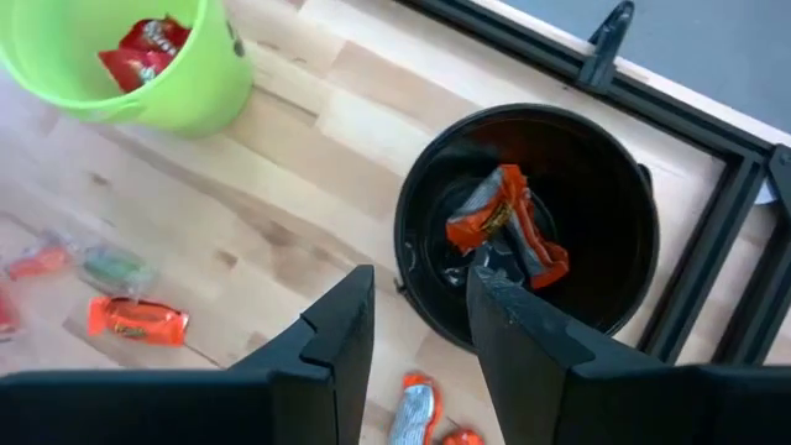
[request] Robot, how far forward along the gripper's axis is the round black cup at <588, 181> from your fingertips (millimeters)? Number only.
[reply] 165
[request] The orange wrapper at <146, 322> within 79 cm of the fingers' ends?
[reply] Yep.
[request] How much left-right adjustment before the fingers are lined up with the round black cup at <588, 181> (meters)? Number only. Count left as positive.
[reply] -0.120
